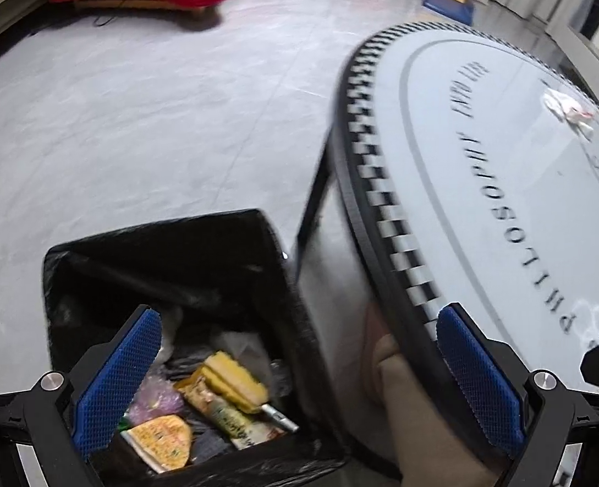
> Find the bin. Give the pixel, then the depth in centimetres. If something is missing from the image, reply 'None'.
(x=190, y=356), 53.9 cm
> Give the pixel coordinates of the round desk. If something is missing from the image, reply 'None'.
(x=509, y=180)
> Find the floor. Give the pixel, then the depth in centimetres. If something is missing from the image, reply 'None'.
(x=80, y=136), 74.8 cm
